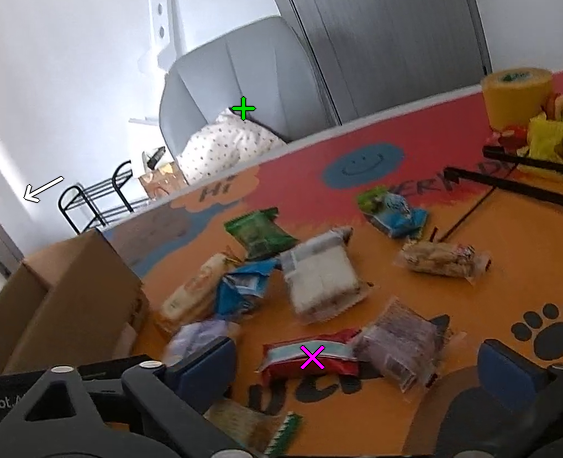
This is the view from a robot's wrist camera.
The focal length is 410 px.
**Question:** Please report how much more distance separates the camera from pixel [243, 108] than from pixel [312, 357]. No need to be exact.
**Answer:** Approx. 881 millimeters

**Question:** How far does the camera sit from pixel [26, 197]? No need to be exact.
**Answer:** Approx. 2573 millimeters

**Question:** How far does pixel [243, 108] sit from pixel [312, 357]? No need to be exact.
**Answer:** Approx. 983 millimeters

